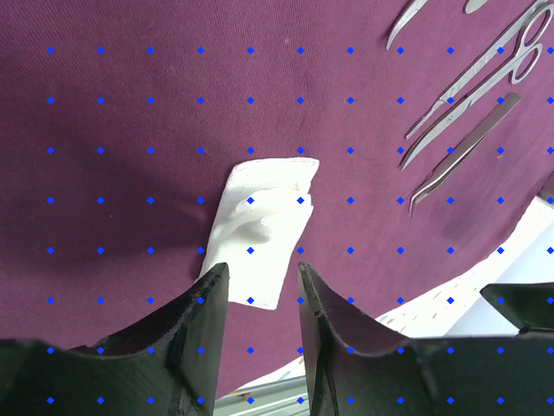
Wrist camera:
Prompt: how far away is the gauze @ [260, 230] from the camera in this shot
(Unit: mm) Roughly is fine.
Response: 165 mm.

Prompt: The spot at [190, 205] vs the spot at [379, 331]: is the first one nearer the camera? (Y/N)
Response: N.

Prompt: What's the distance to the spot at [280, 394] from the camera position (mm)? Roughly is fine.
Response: 363 mm.

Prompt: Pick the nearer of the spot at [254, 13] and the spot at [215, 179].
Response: The spot at [254, 13].

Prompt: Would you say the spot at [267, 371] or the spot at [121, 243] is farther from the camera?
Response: The spot at [267, 371].

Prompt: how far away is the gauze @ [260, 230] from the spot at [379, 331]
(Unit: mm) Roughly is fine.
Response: 96 mm.

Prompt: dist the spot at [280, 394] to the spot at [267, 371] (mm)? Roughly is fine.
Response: 97 mm.

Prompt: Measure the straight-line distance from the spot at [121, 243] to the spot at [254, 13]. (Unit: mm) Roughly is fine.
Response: 97 mm.

